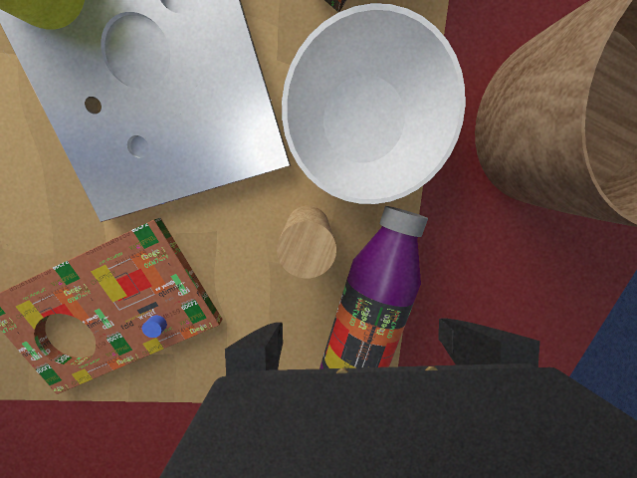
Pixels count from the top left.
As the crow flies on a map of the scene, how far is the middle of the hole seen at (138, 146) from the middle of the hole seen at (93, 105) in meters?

0.036m

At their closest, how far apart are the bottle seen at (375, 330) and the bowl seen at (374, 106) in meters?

0.006m

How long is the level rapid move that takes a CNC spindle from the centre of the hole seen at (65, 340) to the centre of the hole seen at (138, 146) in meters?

0.174m

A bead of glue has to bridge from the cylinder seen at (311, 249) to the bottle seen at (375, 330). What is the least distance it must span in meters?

0.022m

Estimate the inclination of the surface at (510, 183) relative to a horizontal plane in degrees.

87 degrees

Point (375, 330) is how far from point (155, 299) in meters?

0.173m

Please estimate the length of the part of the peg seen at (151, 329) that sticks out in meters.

0.009m

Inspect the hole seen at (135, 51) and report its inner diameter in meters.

0.043m

